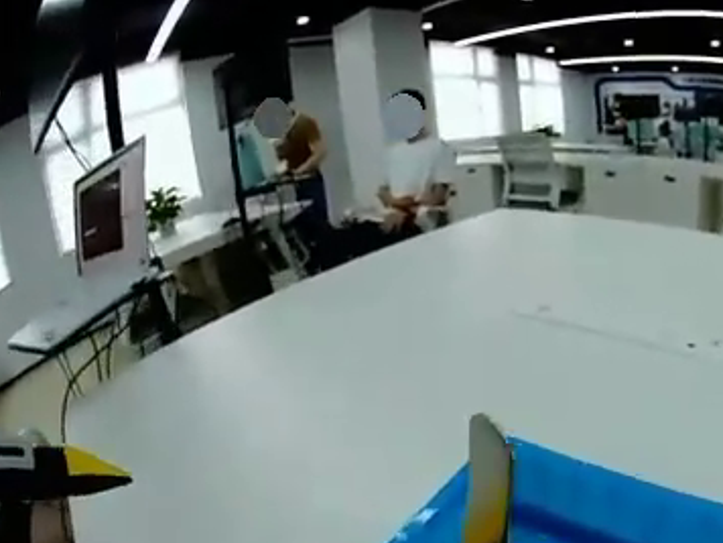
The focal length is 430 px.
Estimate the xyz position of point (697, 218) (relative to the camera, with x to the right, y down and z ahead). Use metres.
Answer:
(1.873, -0.388, 1.905)

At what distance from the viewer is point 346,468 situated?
32.9 centimetres

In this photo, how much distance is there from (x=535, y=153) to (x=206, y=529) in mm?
2956

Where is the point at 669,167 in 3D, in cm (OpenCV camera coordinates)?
(170.6, -68.3, 197.4)

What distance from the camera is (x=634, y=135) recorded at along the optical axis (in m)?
4.17

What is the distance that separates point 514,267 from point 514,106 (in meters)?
5.73

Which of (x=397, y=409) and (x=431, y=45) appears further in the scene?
(x=431, y=45)

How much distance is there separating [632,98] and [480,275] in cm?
473.1

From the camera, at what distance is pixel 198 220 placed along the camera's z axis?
3158 millimetres

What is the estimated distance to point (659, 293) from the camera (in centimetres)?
50.0

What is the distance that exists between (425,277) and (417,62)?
3.73 meters

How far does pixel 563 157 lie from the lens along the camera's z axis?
2.72m

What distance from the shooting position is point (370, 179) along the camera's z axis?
4021 mm

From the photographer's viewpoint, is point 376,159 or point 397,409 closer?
point 397,409

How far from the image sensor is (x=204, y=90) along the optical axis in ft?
13.09

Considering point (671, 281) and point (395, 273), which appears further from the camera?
point (395, 273)

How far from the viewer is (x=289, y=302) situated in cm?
77.0

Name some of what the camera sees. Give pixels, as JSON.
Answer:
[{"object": "tweezers", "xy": [482, 507]}]
